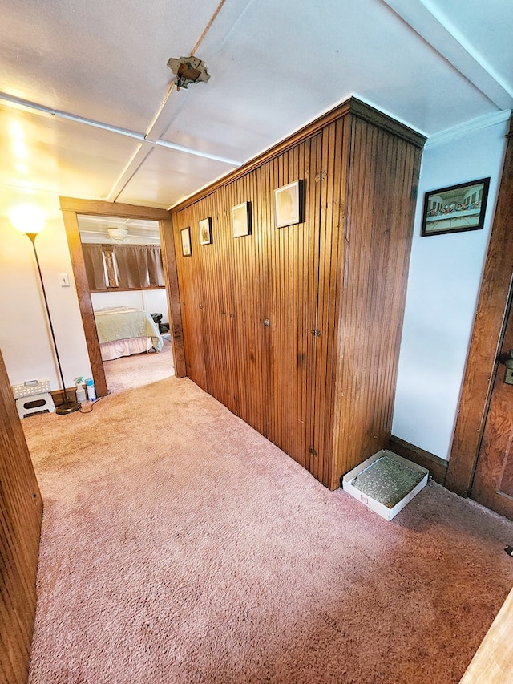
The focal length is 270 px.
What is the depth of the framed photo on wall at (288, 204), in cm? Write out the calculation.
Endpoints: (288, 183), (288, 226)
Physical size ≈ 26.8 cm
Size in pixels = 226 - 183 = 43 px
Depth = focal length * physical size / size in pixels = 270 * 26.8 / 43 = 168.3 cm
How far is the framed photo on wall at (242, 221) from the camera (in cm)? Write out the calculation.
Endpoints: (241, 203), (242, 237)
Physical size ≈ 26.7 cm
Size in pixels = sqrt((242 - 241)^2 + (237 - 203)^2) = 34 px
Depth = focal length * physical size / size in pixels = 270 * 26.7 / 34 = 212.0 cm
